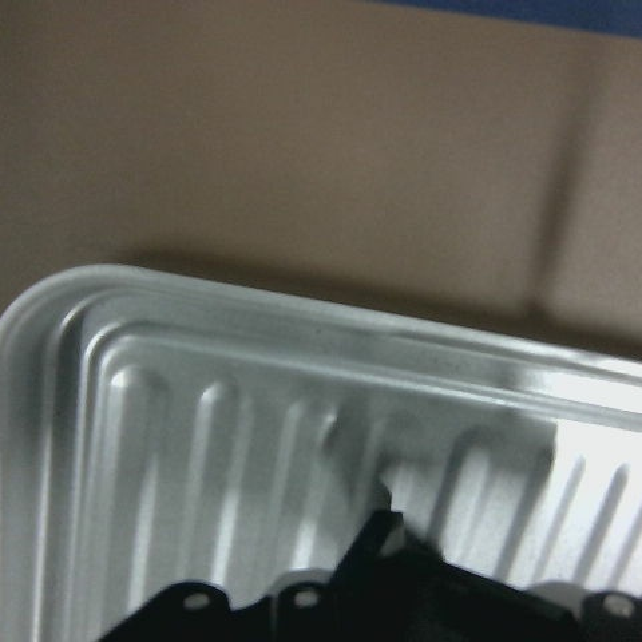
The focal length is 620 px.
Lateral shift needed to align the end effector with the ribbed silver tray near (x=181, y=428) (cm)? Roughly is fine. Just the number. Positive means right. -5
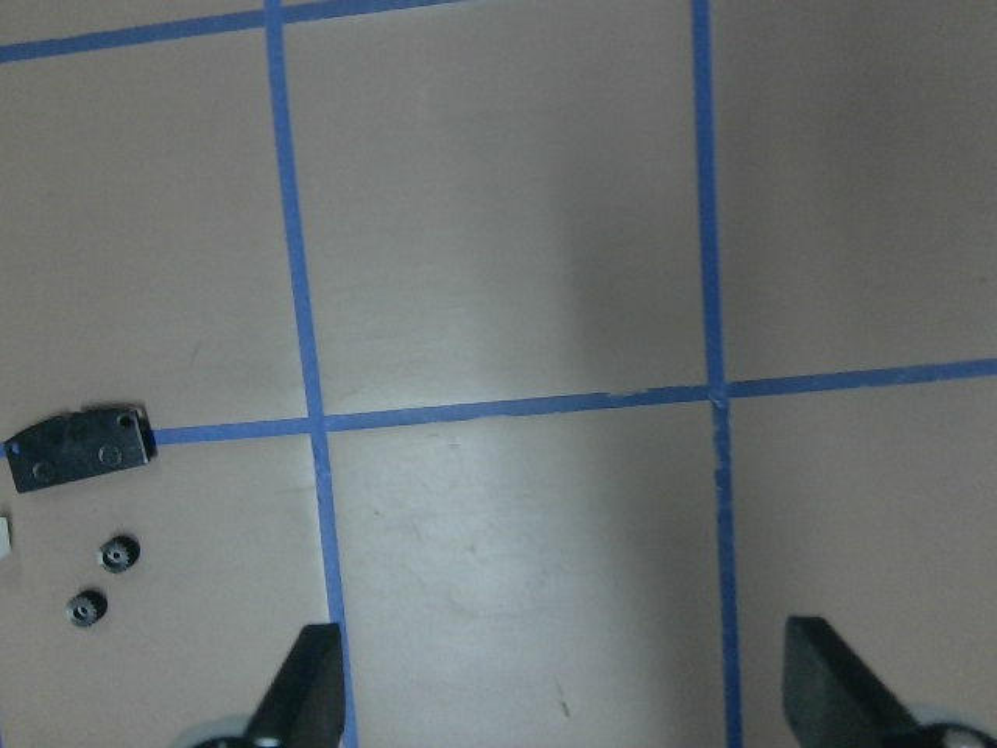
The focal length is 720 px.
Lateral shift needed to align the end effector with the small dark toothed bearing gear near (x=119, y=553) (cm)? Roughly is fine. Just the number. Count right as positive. -26
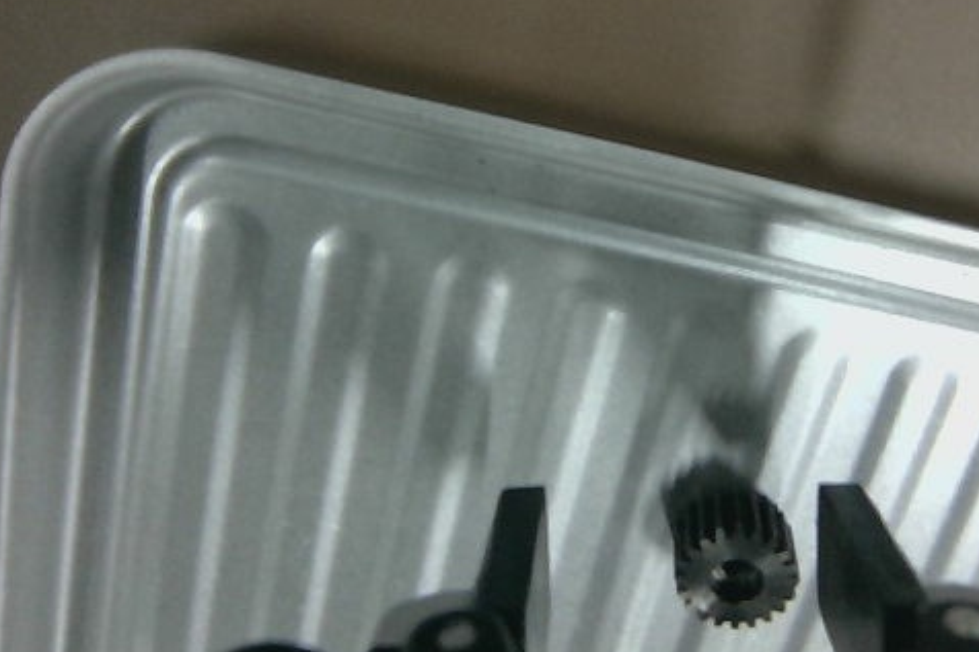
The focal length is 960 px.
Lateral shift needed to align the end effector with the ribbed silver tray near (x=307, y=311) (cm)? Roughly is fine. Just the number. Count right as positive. -6
